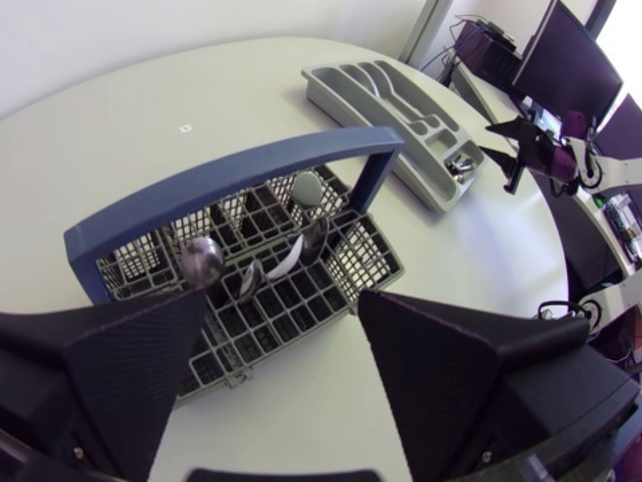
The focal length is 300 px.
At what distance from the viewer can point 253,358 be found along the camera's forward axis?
188 mm

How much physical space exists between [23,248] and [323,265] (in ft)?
1.20

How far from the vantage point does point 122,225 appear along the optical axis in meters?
0.10

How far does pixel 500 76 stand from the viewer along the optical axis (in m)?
1.05

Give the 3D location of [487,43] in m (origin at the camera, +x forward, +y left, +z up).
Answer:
(0.931, -0.734, 0.792)

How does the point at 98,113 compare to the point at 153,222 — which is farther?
the point at 98,113

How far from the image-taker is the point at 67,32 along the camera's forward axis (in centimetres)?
30.4

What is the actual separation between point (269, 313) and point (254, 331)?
19 mm

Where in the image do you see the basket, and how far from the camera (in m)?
(268,301), 0.212 m

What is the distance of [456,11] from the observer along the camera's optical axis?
116.5 centimetres

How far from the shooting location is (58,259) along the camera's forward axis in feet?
0.84

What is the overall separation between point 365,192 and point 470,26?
1.38 metres

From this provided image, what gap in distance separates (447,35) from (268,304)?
5.219 ft

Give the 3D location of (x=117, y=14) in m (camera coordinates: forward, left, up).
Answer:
(0.356, 0.377, 0.433)

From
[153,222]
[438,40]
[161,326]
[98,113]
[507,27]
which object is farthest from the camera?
[507,27]

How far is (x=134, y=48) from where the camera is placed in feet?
1.47

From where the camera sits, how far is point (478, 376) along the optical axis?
5.0 cm

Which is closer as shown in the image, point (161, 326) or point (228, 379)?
point (161, 326)
